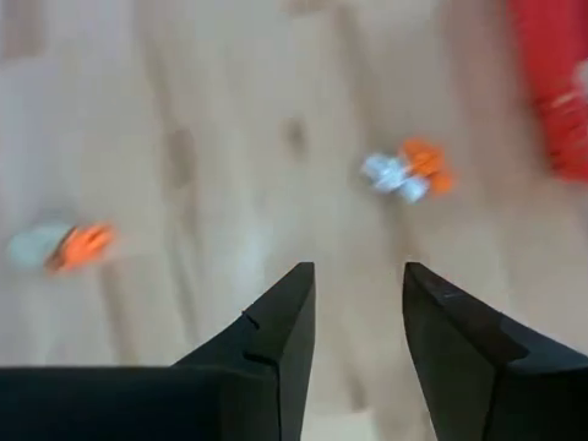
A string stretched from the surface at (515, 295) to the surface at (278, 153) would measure 0.151 metres.
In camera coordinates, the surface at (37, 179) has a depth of 0.243 metres.
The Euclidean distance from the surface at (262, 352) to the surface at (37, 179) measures 0.234 metres.
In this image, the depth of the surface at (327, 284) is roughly 0.219 metres.
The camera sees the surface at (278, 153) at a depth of 0.225 metres.
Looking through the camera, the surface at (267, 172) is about 0.226 metres away.
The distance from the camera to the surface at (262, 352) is 0.062 metres.
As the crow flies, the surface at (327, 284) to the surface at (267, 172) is 0.071 metres.
